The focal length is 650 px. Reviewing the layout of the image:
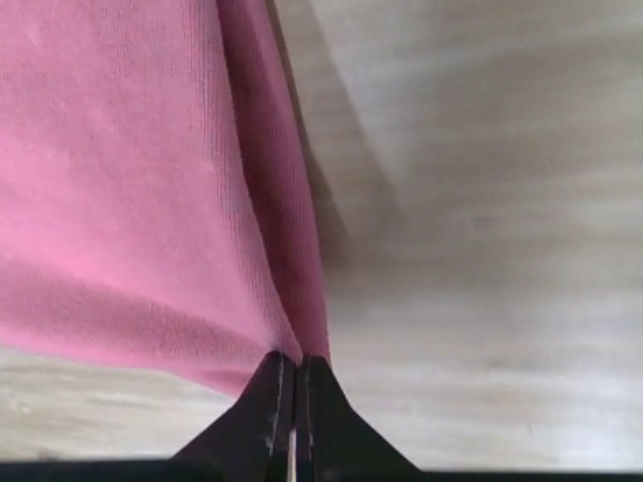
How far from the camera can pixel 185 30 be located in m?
0.137

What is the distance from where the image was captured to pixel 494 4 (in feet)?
0.386

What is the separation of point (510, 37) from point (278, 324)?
83 millimetres

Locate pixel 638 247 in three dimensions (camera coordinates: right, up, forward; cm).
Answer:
(6.3, -0.1, 13.0)

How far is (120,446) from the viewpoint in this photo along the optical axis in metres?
0.252

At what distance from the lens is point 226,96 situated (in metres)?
0.142

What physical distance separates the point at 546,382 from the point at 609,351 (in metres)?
0.018

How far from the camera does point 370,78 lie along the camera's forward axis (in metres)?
0.134

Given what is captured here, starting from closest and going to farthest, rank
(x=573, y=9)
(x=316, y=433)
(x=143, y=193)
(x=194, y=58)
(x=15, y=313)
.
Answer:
(x=316, y=433) < (x=573, y=9) < (x=194, y=58) < (x=143, y=193) < (x=15, y=313)

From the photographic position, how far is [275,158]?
14.8 centimetres

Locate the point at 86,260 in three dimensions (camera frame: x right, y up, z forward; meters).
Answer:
(-0.068, -0.006, 0.185)

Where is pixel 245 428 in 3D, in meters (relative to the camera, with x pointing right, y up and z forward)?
(-0.011, -0.028, 0.094)

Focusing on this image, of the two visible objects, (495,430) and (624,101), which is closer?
(624,101)

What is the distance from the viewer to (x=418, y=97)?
132mm

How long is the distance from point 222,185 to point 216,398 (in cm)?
9.0

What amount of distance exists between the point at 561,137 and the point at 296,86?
0.181 feet

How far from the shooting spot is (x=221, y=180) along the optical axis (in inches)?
5.91

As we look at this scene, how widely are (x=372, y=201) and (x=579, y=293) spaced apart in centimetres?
5.0

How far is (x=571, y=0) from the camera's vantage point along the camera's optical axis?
0.370ft

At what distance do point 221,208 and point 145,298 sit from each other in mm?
47

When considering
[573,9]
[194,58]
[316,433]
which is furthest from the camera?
[194,58]

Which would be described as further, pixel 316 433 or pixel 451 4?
pixel 451 4

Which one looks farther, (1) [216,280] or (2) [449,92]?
(1) [216,280]
